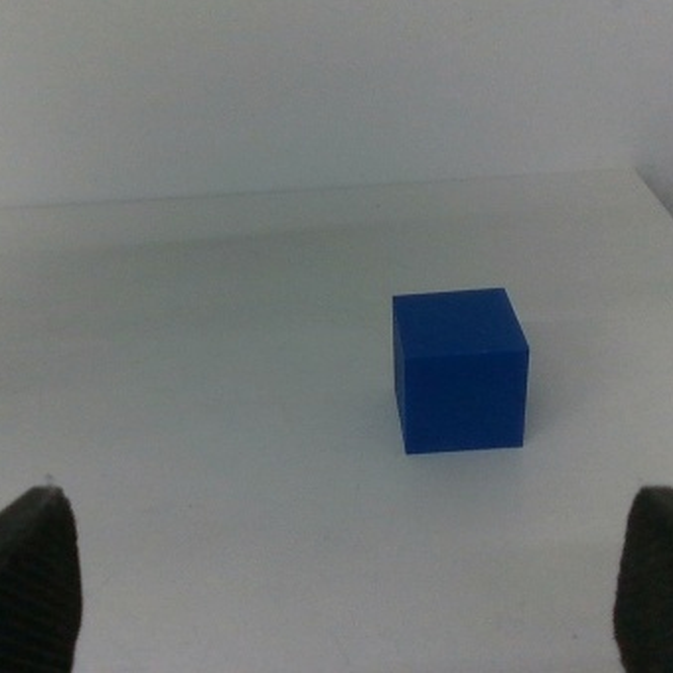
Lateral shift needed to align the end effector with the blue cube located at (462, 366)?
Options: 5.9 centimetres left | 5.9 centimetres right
5.9 centimetres right
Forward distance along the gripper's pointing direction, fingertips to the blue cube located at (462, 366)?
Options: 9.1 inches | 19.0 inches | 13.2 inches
9.1 inches
